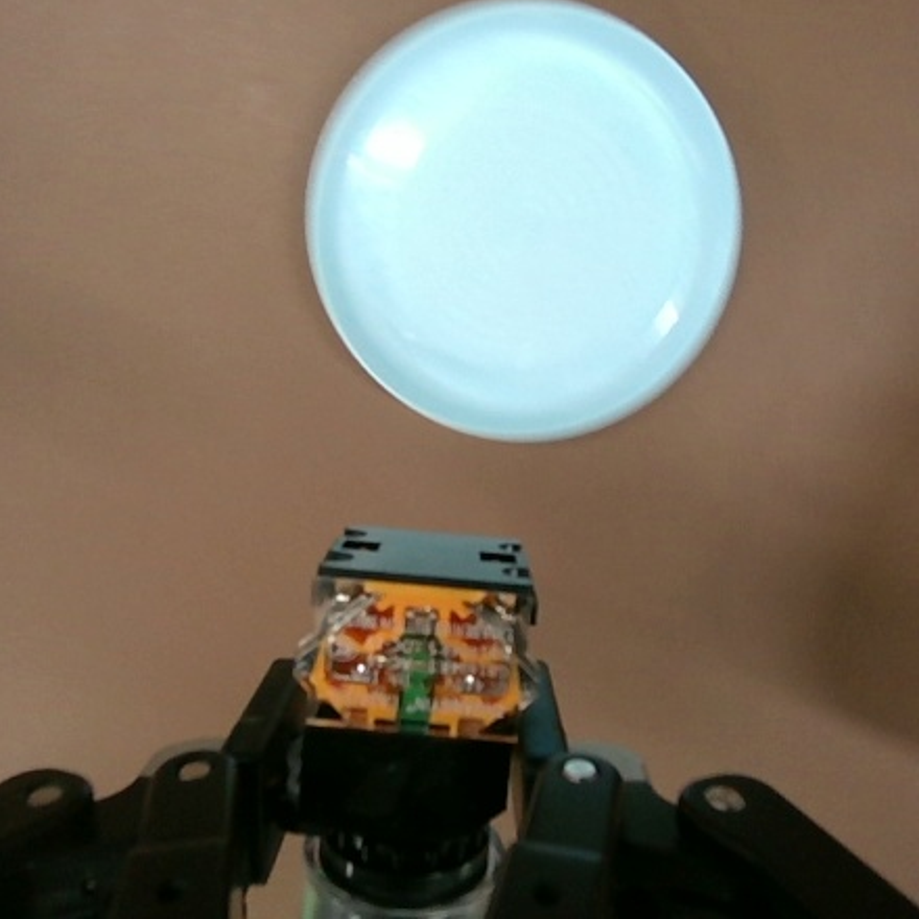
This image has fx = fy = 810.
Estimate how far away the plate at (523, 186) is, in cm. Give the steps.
True span ≈ 18.7 cm
Edge pixels: (308, 218), (738, 218)
Apparent span = 738 − 308 = 430 px
Depth = focal length × true span / apparent span = 810 × 18.7 / 430 = 35.2 cm
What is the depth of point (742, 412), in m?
0.383
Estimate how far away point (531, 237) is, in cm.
36.3
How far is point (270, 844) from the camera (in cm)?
12.9
